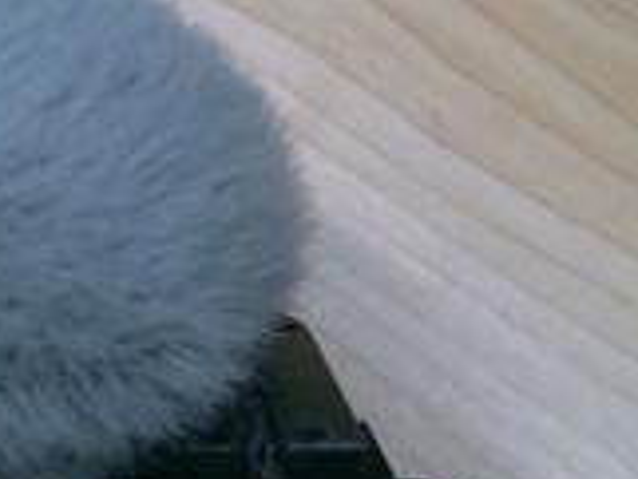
Q: Estimate how far from the lens point (291, 21) is.
A: around 16.1 centimeters
Q: Judge whether point (540, 279) lies more than 5.9 centimeters away from the camera. Yes or no?
A: yes
Q: If I'm looking through this camera, how far away is point (295, 382)?
A: around 8.8 centimeters
